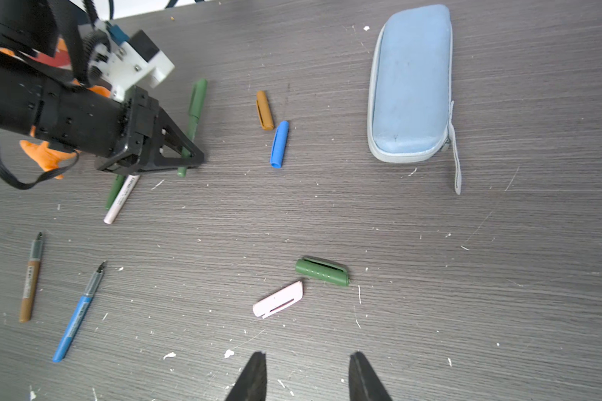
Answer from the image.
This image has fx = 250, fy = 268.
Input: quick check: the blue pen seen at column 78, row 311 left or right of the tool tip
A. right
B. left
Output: B.
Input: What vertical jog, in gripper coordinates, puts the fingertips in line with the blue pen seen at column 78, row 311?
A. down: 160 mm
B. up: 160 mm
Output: A.
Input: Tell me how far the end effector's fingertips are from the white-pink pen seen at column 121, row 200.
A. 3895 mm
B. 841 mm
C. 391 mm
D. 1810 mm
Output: C.
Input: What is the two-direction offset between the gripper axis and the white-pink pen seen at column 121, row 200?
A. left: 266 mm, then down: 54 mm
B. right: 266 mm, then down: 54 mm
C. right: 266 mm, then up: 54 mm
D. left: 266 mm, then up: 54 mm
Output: A.
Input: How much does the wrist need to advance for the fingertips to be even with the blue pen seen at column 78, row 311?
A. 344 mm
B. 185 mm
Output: B.
